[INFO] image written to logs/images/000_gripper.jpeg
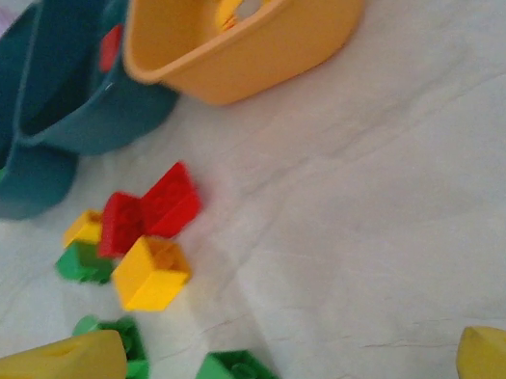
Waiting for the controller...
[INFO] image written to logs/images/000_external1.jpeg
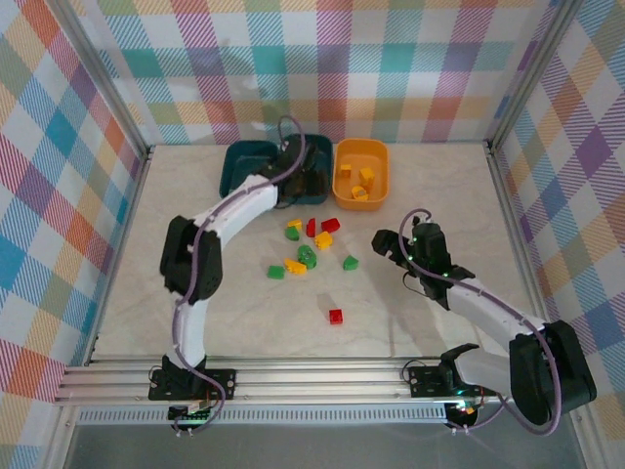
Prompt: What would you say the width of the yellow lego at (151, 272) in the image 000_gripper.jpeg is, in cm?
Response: 5.4

